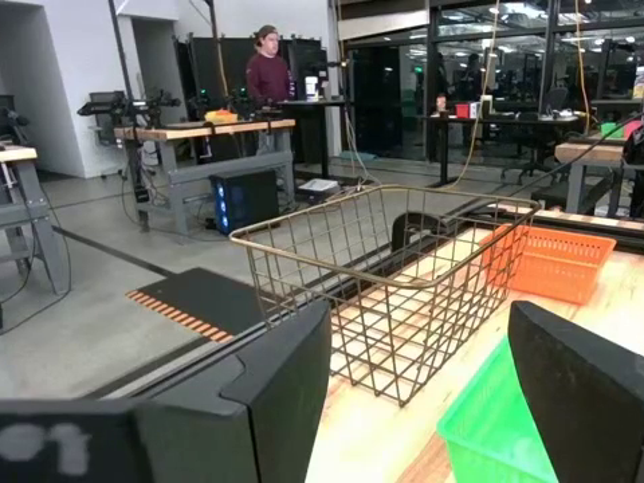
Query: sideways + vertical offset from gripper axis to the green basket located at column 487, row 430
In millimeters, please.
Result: right: 64 mm, down: 179 mm
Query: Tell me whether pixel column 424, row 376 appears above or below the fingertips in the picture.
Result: below
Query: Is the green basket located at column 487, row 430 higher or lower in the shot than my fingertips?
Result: lower
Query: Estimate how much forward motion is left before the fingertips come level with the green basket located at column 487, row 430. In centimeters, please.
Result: 15 cm
